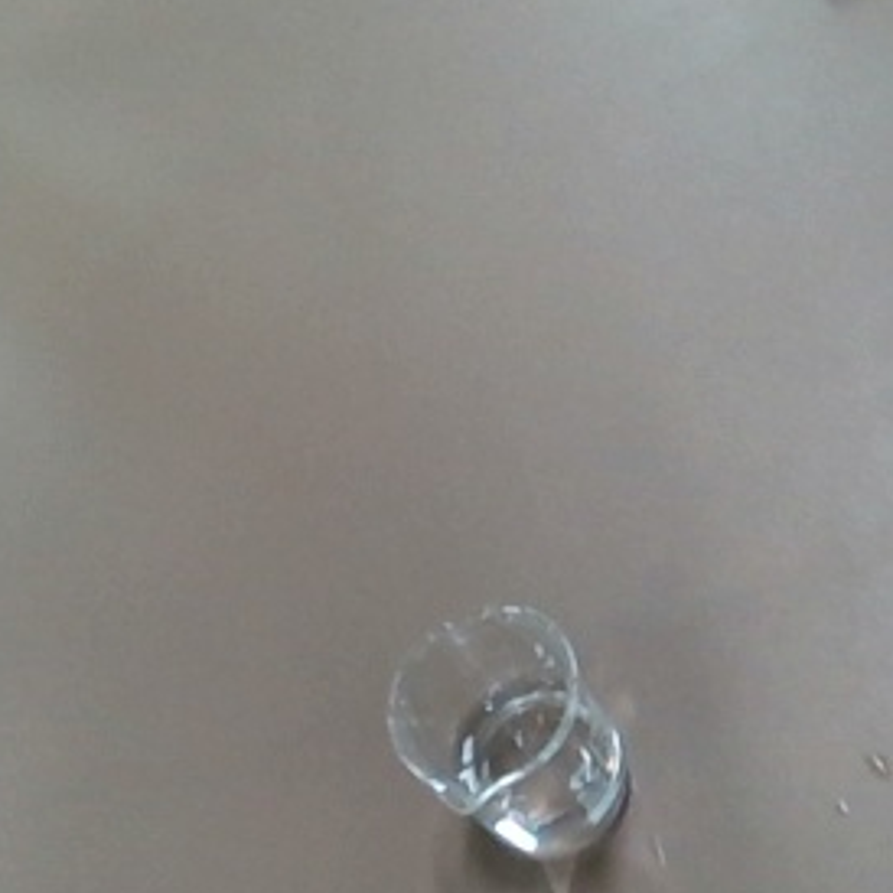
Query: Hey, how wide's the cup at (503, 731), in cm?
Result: 5.4
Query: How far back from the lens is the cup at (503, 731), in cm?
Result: 35.1
